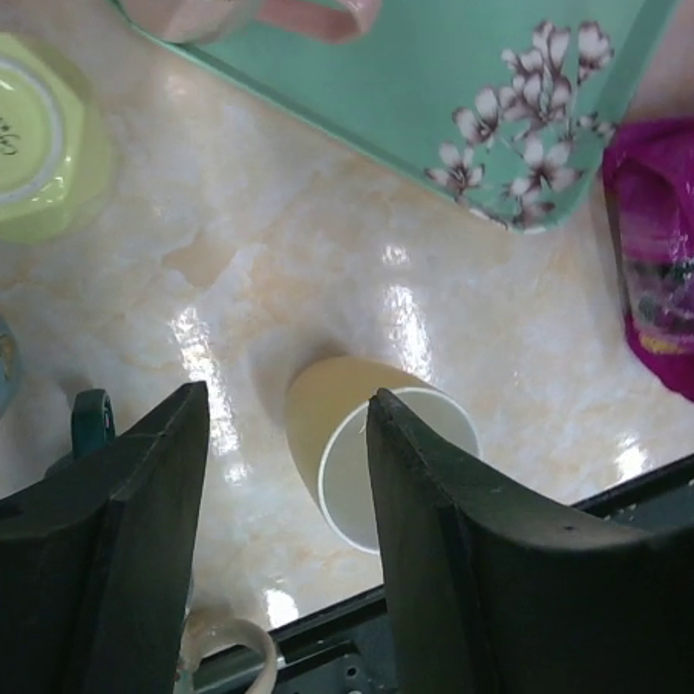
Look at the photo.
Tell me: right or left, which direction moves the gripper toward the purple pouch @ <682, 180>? right
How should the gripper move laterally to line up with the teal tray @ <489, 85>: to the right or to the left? right
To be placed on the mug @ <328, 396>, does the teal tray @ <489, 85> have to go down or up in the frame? down
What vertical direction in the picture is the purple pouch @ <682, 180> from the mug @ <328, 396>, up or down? up
